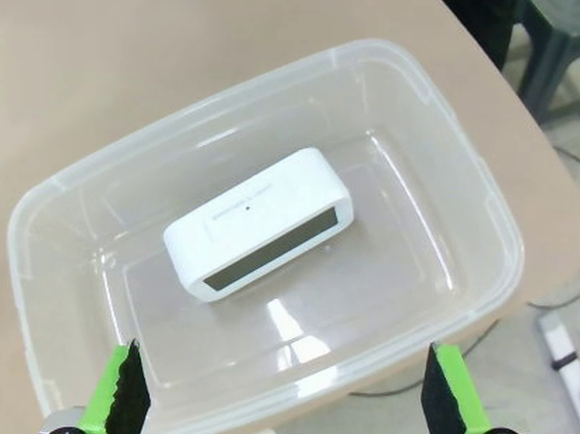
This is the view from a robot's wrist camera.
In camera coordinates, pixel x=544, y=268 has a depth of 38 centimetres.
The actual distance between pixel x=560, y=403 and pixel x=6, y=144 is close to 130 centimetres.
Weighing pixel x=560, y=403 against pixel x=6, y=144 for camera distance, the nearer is pixel x=6, y=144.
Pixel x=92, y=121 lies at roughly 49 centimetres from the camera.
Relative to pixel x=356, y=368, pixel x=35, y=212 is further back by 7 centimetres.
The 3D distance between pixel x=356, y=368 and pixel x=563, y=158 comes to 131 centimetres.
